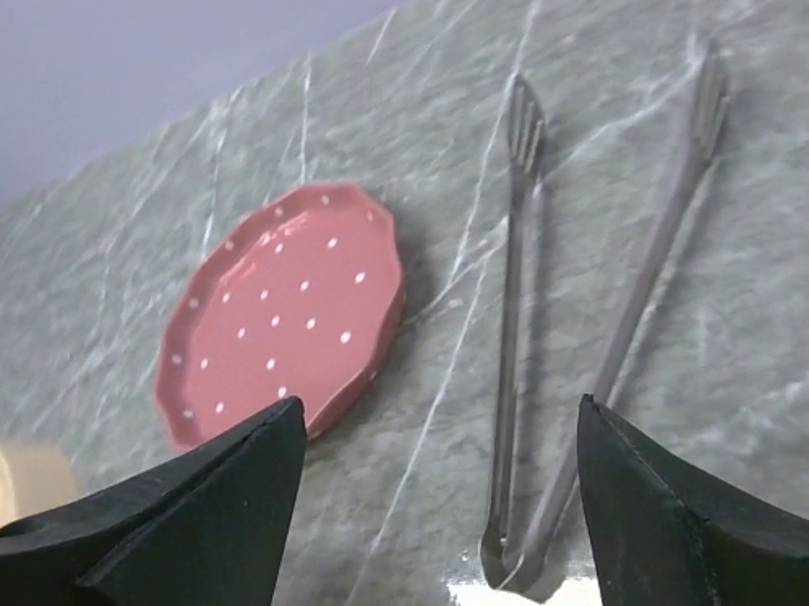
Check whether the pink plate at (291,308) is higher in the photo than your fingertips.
yes

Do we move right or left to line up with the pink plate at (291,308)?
left

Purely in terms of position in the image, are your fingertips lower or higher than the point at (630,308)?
lower

